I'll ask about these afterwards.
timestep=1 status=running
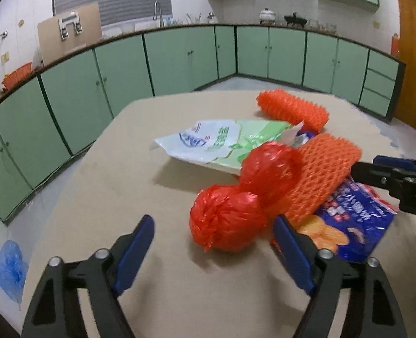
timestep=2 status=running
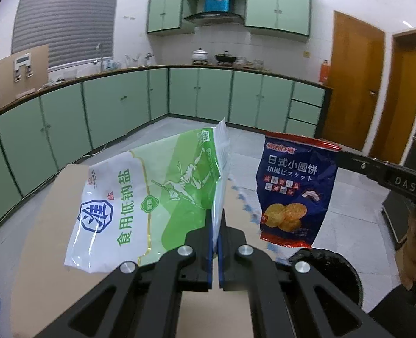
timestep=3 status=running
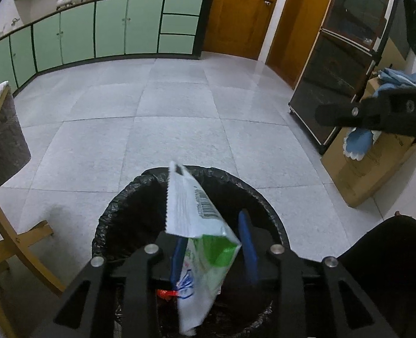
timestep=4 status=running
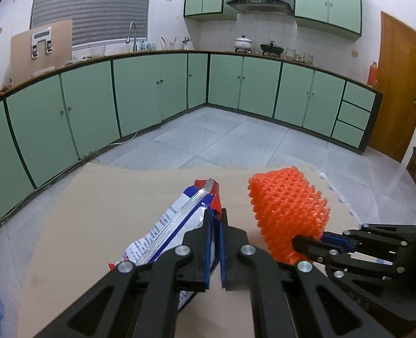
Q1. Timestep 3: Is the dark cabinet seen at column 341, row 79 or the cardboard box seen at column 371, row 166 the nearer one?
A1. The cardboard box

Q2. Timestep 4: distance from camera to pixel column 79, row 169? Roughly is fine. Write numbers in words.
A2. One hundred seventeen centimetres

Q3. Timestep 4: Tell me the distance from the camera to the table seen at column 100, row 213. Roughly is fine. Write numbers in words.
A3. Twenty-six centimetres

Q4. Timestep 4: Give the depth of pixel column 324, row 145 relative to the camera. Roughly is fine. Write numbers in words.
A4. One hundred sixty-five centimetres

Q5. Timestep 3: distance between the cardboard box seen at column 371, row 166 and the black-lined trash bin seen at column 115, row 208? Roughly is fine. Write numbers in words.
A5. One hundred three centimetres

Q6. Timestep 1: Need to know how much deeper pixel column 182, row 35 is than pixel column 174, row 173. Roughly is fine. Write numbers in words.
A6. One hundred eighteen centimetres

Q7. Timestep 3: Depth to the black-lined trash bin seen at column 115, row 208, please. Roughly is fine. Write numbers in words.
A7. Twenty-eight centimetres

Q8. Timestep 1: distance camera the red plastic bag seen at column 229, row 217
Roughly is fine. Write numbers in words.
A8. Eleven centimetres

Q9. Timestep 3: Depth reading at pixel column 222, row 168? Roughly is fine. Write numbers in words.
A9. Eighty centimetres

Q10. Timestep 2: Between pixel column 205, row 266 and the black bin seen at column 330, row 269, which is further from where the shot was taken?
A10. The black bin seen at column 330, row 269

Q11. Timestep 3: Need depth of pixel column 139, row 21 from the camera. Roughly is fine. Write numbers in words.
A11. One hundred twenty-eight centimetres

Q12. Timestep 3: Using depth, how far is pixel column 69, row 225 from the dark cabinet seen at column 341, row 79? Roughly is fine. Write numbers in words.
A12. One hundred forty-six centimetres

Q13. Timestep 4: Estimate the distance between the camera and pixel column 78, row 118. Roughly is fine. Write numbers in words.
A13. One hundred six centimetres

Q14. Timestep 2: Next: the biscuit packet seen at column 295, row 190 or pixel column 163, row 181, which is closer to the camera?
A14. Pixel column 163, row 181

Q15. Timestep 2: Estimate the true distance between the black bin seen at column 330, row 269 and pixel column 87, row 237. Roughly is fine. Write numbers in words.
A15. Seventy-one centimetres

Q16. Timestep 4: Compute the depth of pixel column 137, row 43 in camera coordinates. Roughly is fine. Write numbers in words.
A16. One hundred sixty-five centimetres

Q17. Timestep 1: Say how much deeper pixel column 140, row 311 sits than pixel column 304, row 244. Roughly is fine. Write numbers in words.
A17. Two centimetres

